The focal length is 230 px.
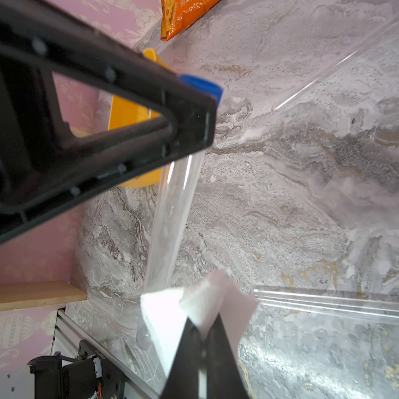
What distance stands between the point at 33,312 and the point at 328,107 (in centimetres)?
84.7

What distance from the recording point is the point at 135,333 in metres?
0.424

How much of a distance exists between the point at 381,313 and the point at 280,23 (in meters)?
0.337

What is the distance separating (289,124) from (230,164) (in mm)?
92

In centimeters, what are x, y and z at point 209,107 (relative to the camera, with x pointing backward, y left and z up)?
(-7.0, -0.3, 2.7)

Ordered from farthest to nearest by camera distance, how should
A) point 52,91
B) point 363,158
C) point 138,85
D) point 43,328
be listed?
1. point 43,328
2. point 363,158
3. point 52,91
4. point 138,85

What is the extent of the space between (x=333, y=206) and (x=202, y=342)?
0.672ft

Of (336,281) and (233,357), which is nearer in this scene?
(233,357)

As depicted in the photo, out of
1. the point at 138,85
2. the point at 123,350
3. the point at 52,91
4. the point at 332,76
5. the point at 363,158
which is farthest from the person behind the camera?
the point at 123,350

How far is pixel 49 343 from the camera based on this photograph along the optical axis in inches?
27.31

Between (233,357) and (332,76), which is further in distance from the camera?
(332,76)

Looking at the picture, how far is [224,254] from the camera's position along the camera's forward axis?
313 millimetres

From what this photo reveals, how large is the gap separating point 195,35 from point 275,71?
225 mm

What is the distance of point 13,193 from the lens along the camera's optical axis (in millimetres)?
66

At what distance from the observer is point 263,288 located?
0.876ft

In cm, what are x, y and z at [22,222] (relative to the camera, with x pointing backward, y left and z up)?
(-6.7, 5.2, -0.6)

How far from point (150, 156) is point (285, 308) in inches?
9.30

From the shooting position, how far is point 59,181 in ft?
0.226

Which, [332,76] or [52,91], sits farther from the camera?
[332,76]

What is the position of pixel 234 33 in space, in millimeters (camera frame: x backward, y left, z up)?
(-366, -57, 251)

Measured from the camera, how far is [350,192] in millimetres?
221

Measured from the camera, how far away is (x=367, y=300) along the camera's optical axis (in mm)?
197

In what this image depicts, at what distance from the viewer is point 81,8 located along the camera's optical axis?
57.8 centimetres
